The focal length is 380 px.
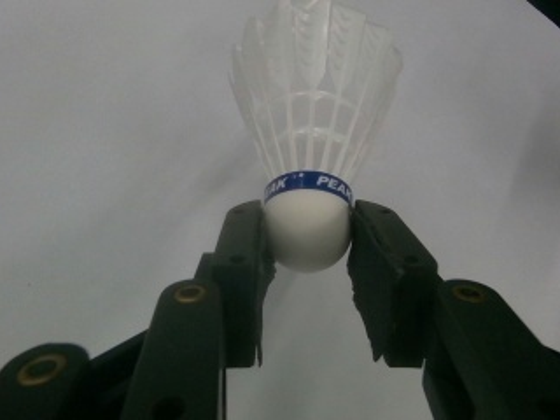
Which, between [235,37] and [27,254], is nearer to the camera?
[27,254]

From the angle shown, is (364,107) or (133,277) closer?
(364,107)

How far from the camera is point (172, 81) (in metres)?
0.190

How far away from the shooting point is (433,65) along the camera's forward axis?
0.879ft

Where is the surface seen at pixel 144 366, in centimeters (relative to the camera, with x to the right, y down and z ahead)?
(-1.9, 2.2, 5.3)

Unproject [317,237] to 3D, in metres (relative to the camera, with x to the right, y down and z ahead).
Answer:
(0.009, 0.006, 0.089)

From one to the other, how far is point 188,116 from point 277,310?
0.334 ft

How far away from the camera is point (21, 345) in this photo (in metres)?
0.129

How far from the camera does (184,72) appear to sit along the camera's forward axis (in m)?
0.194

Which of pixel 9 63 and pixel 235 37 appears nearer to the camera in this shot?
pixel 9 63

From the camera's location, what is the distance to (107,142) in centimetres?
16.6

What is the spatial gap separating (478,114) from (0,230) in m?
0.283

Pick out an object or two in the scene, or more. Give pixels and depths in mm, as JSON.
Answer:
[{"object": "shuttlecock", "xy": [308, 149], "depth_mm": 91}]

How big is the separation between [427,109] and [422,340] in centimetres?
20.6

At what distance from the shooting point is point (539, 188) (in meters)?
0.259

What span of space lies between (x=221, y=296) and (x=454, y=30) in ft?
0.997

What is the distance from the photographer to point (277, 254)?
0.311 feet

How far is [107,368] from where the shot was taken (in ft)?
0.207
